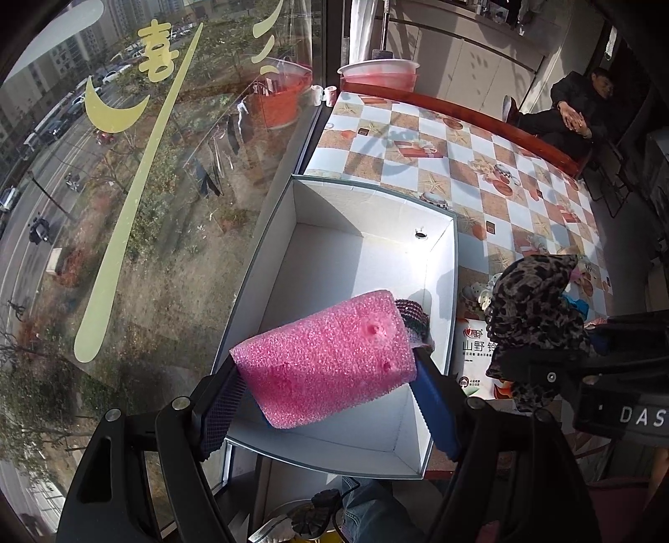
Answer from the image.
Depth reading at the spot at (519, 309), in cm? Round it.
About 10 centimeters
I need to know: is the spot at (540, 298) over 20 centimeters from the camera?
No
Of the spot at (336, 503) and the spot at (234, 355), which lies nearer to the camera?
The spot at (234, 355)
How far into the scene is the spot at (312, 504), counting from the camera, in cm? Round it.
About 60 centimeters
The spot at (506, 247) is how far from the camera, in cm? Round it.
About 37 centimeters
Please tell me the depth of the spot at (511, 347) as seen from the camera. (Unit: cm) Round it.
About 11 centimeters
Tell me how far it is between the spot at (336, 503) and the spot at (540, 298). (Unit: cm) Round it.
About 77 centimeters
